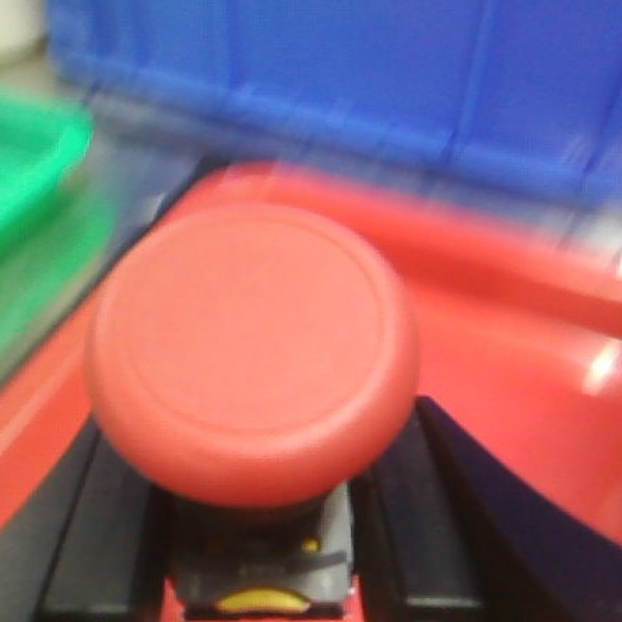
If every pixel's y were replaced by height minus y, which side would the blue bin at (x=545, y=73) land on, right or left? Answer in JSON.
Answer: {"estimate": "right"}
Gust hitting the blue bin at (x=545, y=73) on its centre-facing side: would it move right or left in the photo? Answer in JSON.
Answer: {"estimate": "right"}
